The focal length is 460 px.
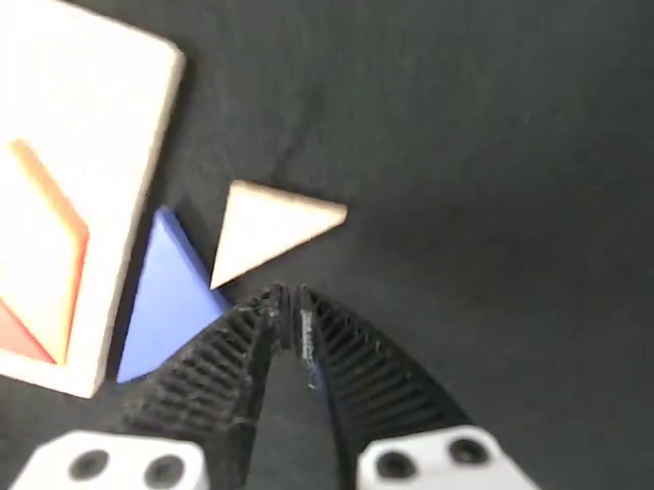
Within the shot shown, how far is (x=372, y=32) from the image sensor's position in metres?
0.13

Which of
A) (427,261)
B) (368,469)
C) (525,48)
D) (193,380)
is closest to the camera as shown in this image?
(368,469)

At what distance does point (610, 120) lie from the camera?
134 mm

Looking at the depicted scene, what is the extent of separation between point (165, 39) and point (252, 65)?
2.5cm

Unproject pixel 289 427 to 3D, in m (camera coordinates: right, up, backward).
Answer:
(-0.012, -0.071, -0.174)

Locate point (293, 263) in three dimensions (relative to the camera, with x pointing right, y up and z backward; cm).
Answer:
(-0.9, -0.9, -15.1)

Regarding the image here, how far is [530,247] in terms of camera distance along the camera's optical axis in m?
0.15

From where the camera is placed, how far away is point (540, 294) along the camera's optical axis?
15.4cm

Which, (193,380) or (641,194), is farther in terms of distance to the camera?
(641,194)

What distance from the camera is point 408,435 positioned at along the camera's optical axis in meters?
0.08

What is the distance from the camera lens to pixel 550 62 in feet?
0.42

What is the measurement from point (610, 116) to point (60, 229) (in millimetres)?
163

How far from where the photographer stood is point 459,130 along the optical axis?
0.14 metres

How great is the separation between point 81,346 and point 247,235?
6.9 centimetres

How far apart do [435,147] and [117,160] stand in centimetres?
9.2

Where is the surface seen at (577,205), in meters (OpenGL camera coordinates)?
(0.078, 0.010, -0.143)

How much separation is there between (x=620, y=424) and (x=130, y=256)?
0.610ft

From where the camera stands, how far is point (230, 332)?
0.11 m

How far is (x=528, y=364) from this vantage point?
16.4 cm

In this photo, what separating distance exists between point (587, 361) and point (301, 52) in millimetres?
141

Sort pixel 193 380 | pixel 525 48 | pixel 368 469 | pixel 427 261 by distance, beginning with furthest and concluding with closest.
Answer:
pixel 427 261 → pixel 525 48 → pixel 193 380 → pixel 368 469

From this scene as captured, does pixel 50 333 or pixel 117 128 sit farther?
pixel 50 333

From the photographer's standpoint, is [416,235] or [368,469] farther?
[416,235]
